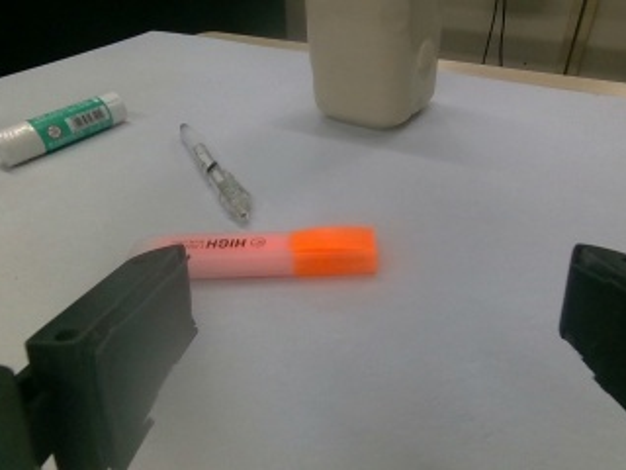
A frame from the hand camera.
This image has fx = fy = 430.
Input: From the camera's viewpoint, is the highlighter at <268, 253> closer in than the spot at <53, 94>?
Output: Yes.
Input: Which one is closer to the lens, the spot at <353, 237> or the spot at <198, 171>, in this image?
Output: The spot at <353, 237>.
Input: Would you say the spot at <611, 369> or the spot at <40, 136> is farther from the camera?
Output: The spot at <40, 136>.
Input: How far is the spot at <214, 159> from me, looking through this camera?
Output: 0.289 meters.
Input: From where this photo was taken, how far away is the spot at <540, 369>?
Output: 0.153 meters.
